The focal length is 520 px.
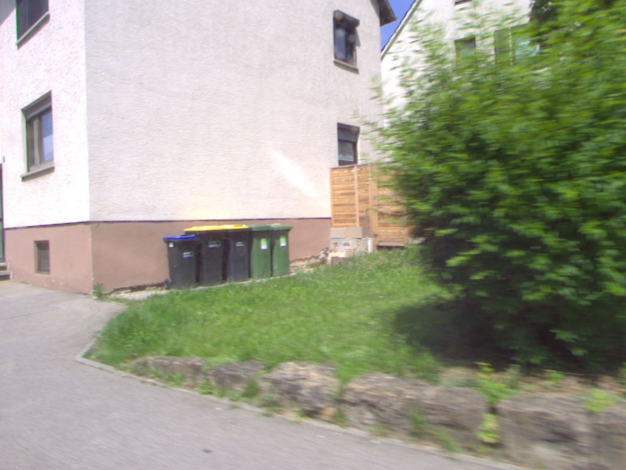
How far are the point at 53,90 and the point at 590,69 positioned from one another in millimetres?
9353

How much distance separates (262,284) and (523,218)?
6.40 m

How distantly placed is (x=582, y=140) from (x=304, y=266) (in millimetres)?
9488

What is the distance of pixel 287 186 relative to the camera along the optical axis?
1213 centimetres

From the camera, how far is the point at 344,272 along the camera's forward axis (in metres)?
10.5

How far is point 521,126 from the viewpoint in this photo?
3.06 metres

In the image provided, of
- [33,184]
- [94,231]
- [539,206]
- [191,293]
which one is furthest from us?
[33,184]

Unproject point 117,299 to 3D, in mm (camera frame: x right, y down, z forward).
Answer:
(-3027, 948, 8247)

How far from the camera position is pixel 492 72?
3512mm

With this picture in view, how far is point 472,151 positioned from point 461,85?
1.58 feet

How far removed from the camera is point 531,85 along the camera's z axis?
12.9 feet

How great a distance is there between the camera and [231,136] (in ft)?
35.8

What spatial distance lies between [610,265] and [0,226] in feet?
49.0

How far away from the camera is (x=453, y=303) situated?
20.1 ft

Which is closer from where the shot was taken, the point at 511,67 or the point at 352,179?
the point at 511,67

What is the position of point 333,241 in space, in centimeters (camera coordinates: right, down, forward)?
(52, 15, 1318)

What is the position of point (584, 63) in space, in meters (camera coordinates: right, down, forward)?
(1.95, -1.18, 3.62)

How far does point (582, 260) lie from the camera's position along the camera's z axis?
3378 millimetres

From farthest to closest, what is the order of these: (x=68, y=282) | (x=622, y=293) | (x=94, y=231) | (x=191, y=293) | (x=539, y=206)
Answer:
(x=68, y=282) → (x=94, y=231) → (x=191, y=293) → (x=539, y=206) → (x=622, y=293)

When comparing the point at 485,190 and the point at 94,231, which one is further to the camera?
the point at 94,231

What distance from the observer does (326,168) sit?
13.2 meters

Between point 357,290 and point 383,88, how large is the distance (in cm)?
471
